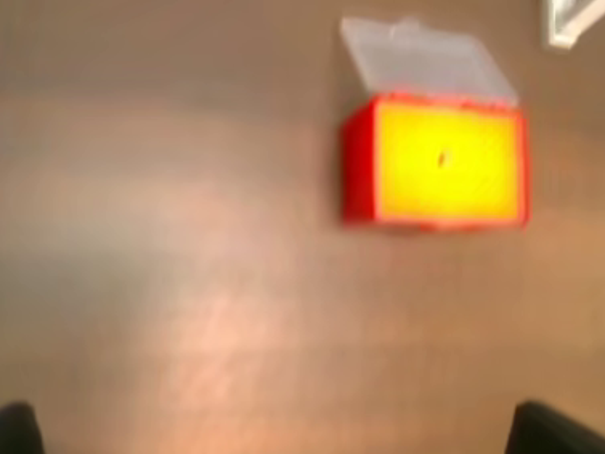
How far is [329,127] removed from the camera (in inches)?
16.01

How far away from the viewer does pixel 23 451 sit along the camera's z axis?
89mm

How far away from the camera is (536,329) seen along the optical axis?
45.7 centimetres

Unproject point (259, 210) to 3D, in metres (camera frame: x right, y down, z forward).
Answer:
(-0.032, -0.012, 0.380)

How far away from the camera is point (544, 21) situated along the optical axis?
0.493 meters

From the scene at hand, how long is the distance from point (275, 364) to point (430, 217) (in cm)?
15.1

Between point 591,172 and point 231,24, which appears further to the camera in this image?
point 591,172

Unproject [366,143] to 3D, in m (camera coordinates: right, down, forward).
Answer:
(0.043, -0.057, 0.365)

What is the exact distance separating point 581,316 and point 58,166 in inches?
17.63

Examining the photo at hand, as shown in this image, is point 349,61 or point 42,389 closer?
point 42,389

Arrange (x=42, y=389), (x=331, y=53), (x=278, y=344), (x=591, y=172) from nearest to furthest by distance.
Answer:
(x=42, y=389)
(x=278, y=344)
(x=331, y=53)
(x=591, y=172)

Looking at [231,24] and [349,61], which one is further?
[349,61]

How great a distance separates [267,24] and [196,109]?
0.088 m

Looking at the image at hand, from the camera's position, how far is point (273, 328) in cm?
37.5

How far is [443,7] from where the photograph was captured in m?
0.456

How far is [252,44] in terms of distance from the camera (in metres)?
0.391

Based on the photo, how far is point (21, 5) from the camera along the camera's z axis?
1.096ft

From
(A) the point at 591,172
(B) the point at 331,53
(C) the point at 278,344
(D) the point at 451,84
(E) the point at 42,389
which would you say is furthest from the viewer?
(A) the point at 591,172

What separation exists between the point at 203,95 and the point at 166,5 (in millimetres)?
69

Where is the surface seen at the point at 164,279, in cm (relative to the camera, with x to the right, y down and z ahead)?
(-9.5, 3.6, 35.1)

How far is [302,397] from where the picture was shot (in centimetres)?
37.8

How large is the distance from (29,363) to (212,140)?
0.193 meters

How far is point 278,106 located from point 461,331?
231 millimetres
